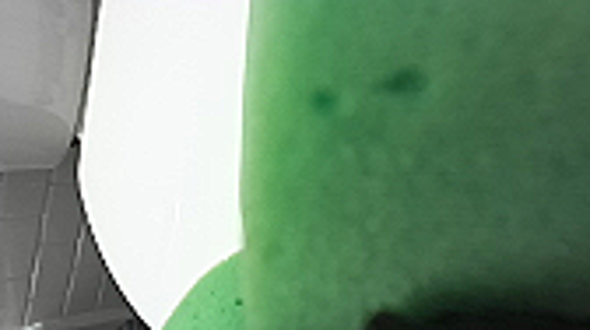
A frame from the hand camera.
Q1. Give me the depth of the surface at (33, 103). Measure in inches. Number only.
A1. 16.4

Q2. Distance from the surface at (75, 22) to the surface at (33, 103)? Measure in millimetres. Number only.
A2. 125

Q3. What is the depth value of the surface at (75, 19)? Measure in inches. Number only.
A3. 16.4

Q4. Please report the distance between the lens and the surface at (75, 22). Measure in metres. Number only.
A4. 0.417

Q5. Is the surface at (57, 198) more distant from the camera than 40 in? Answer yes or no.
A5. no

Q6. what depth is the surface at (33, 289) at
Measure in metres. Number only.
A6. 0.727

